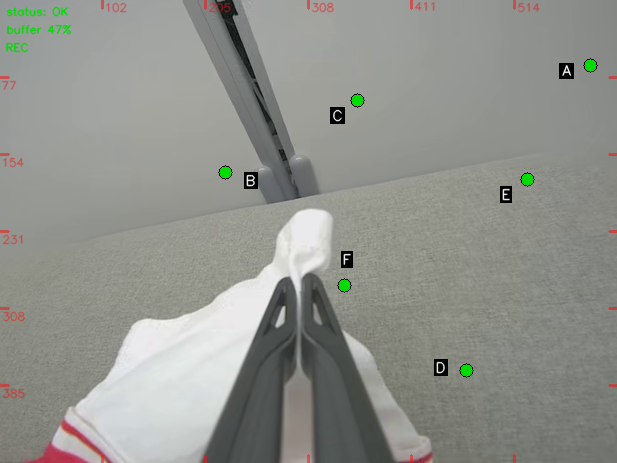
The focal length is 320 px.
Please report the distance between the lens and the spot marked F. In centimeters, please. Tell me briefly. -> The spot marked F sits about 22.9 cm away.
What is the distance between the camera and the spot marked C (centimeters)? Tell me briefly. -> That's 50.3 cm.
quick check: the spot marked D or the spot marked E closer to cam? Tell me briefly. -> The spot marked D is nearer the lens.
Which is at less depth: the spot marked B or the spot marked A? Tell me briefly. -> The spot marked A, I think.
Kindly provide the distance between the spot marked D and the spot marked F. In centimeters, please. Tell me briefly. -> My estimate is 9.2 cm.
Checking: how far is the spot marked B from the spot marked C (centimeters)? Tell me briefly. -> Around 26.9 cm.
